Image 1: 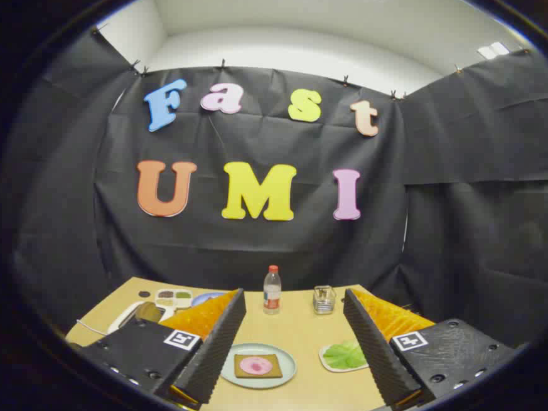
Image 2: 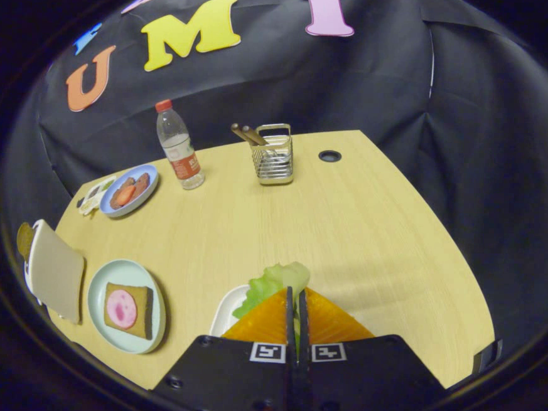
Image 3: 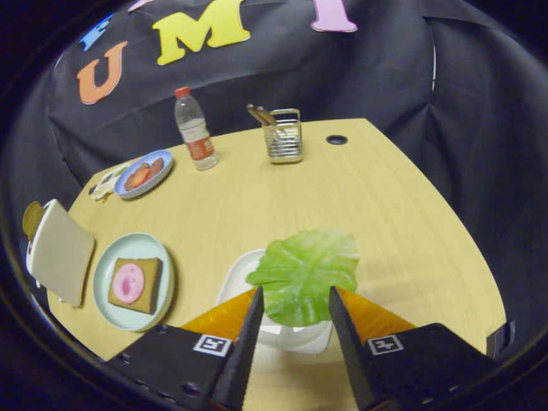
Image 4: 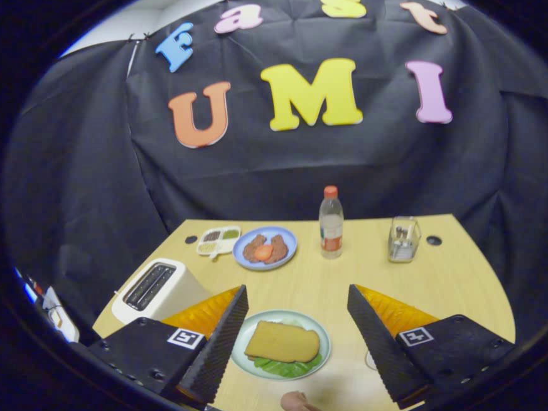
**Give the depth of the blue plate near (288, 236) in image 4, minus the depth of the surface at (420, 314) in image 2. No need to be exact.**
19in.

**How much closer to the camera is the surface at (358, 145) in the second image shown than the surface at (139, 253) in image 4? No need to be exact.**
17in.

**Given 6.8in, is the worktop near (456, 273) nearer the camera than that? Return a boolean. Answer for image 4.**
False

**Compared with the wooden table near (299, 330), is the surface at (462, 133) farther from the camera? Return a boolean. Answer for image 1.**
True

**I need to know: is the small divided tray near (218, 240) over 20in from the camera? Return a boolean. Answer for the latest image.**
True

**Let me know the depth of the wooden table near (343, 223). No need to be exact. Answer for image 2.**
~12in.

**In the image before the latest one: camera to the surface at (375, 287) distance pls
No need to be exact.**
~8in.

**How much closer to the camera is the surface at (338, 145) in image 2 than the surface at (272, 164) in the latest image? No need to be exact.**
12in.

